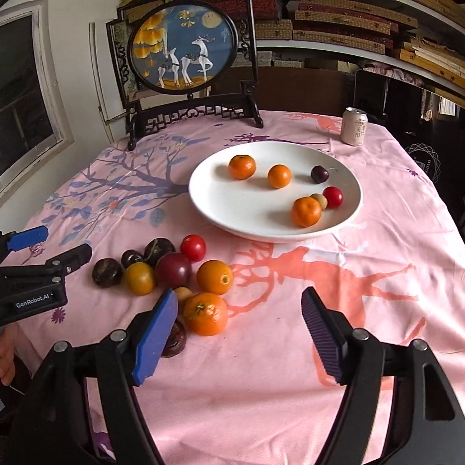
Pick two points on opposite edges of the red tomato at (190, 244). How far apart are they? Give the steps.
True size ≈ 3.1 cm
Edges: (183, 238), (204, 256)
Apparent size = sqrt((204 - 183)^2 + (256 - 238)^2) = 28 px
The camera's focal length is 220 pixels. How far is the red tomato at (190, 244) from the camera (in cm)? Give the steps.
Depth = focal length * true size / apparent size = 220 * 3.1 / 28 = 24.4 cm
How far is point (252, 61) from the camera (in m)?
0.48
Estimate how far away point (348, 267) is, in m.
0.23
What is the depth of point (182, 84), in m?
0.50
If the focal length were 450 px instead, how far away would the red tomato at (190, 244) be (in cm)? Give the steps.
Depth = focal length * true size / apparent size = 450 * 3.1 / 28 = 49.8 cm
